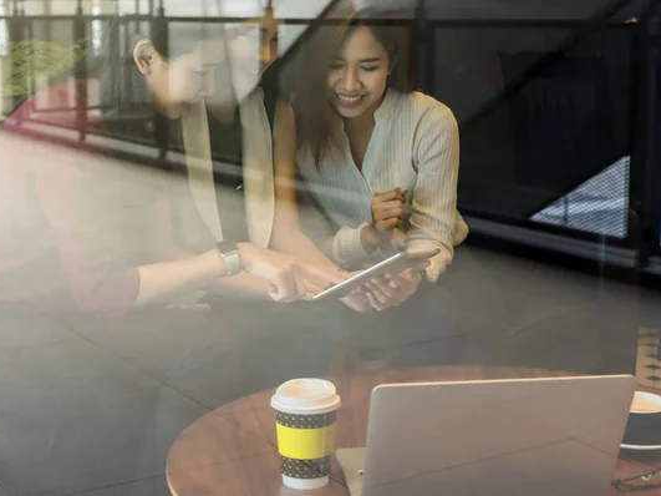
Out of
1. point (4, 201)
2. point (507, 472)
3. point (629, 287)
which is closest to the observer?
point (507, 472)

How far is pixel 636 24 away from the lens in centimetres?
252

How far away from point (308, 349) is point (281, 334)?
88 millimetres

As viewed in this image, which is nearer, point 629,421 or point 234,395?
point 629,421

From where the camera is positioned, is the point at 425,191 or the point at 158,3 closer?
the point at 158,3

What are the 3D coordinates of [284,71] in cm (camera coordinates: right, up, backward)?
(-7, 28, -152)

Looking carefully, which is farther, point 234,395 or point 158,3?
point 234,395

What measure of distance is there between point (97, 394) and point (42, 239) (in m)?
0.35

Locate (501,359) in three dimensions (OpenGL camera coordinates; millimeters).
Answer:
(383, -250, -2161)

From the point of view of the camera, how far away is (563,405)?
0.95 meters

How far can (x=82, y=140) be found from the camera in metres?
1.34

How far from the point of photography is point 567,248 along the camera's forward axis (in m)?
2.60

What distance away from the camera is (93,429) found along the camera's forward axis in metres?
1.58

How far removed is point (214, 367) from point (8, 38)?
0.65 meters

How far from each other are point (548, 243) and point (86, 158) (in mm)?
1523

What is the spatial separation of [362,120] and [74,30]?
577 mm

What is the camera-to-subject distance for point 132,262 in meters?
1.41

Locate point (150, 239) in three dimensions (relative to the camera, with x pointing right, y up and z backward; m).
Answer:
(-0.26, 0.01, -1.41)

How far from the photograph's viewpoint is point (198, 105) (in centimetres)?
141

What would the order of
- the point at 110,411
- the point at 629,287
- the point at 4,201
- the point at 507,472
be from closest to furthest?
1. the point at 507,472
2. the point at 4,201
3. the point at 110,411
4. the point at 629,287

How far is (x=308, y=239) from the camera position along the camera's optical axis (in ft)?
5.32

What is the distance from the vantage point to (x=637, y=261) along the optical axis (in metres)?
2.81

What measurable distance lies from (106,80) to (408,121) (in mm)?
620
